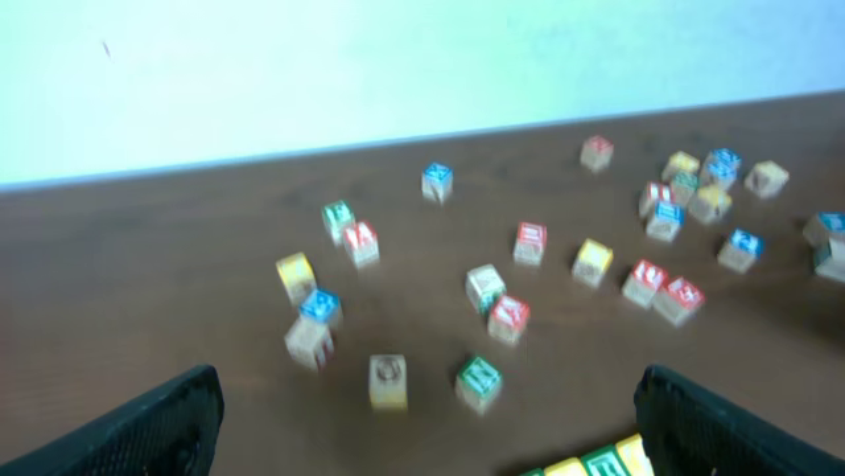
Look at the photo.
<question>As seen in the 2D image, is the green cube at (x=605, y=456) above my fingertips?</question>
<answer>no</answer>
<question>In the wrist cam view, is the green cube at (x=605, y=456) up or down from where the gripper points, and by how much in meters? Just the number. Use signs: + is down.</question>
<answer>+0.217</answer>
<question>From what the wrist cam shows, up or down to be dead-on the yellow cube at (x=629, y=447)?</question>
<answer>down</answer>
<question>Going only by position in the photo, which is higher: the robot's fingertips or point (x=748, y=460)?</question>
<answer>the robot's fingertips</answer>
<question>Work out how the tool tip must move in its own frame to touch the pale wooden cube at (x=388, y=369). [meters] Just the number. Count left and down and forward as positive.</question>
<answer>(+0.031, +0.189, +0.209)</answer>
